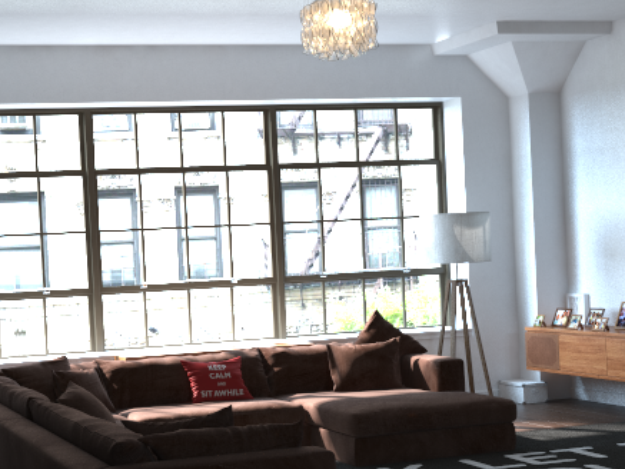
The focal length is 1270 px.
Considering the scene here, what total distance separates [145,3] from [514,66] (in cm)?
359

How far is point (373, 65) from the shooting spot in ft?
34.7

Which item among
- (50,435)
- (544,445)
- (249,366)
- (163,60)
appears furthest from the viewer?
(163,60)

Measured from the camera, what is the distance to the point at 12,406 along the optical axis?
6980mm

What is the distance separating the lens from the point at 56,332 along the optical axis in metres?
9.81

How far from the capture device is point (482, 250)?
10.2m

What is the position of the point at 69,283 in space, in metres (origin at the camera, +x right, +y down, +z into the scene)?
(-1.91, 0.38, 9.83)

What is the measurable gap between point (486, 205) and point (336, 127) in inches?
55.9

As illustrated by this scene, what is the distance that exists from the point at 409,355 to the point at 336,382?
626 millimetres

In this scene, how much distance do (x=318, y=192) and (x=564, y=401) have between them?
2649 mm

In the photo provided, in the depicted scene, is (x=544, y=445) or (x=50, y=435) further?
(x=544, y=445)

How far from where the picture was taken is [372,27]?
24.3ft

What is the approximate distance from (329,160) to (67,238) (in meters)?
2.35

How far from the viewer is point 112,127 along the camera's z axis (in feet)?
32.9

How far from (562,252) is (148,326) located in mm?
3512

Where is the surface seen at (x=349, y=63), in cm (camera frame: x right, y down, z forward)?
(29, -138, 1048)

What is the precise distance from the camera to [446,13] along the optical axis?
9.36 m

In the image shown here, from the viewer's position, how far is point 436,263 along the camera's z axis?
1017cm

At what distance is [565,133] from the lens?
1084 centimetres

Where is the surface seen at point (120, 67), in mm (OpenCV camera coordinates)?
(-1468, -1279, 9697)

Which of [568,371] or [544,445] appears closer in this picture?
[544,445]

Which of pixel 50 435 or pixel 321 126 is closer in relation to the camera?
pixel 50 435

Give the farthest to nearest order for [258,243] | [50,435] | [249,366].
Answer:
[258,243], [249,366], [50,435]
